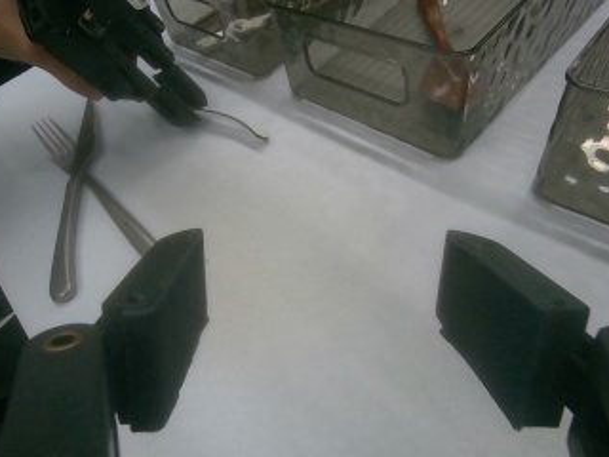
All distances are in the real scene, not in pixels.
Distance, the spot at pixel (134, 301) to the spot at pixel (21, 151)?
~39.6 cm
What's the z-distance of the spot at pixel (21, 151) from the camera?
~37.4 cm
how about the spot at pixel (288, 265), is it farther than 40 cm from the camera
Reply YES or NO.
NO
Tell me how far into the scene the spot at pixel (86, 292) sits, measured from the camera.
~26.3 cm
